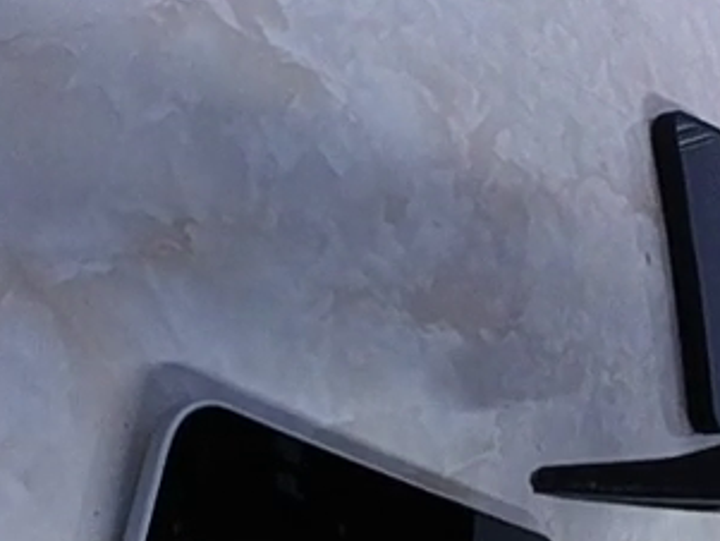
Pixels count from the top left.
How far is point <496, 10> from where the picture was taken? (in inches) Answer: 11.7
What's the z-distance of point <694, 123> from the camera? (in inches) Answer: 15.0
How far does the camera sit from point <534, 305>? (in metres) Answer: 0.280
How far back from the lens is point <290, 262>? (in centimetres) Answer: 21.0
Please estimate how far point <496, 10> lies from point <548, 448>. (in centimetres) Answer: 15.7
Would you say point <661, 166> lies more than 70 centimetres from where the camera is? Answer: no
